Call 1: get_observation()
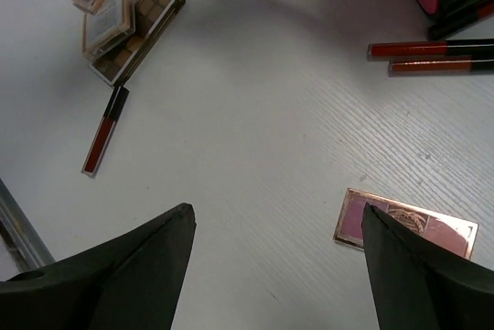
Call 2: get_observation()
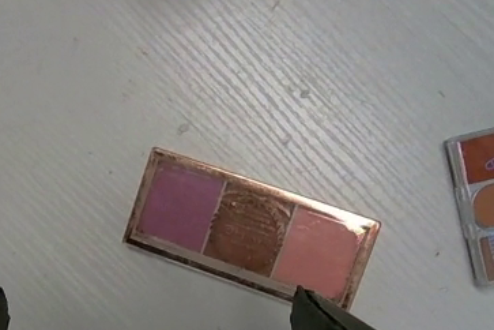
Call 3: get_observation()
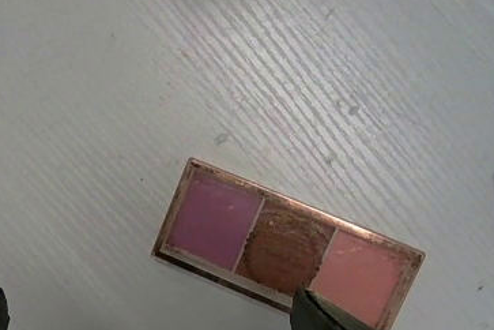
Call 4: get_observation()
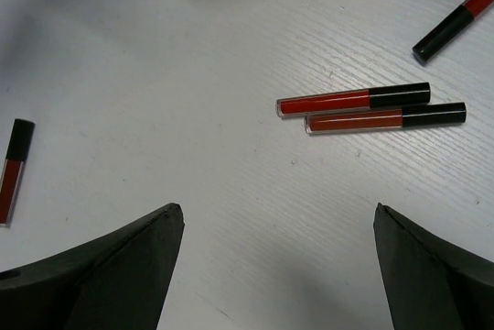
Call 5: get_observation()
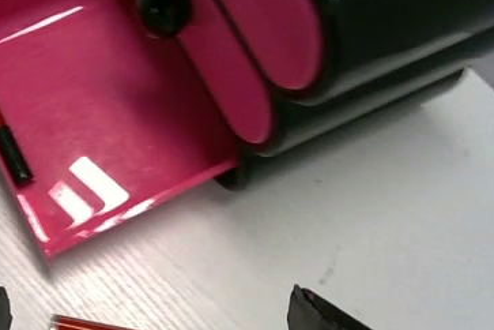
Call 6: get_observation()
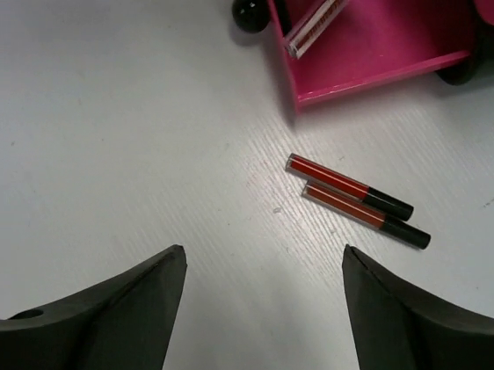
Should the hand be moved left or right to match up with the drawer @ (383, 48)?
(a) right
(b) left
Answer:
(a)
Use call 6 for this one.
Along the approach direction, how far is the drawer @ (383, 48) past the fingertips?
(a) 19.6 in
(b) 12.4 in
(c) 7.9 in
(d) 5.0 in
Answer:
(c)
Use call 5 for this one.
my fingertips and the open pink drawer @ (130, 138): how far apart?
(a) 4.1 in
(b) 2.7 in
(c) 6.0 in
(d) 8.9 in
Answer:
(d)
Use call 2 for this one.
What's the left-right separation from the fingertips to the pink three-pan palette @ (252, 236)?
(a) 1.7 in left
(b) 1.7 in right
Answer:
(b)
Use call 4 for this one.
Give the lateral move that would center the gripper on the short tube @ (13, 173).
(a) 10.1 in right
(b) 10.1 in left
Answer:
(b)
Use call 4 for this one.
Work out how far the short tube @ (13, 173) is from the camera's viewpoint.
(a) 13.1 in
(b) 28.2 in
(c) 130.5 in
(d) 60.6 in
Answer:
(a)
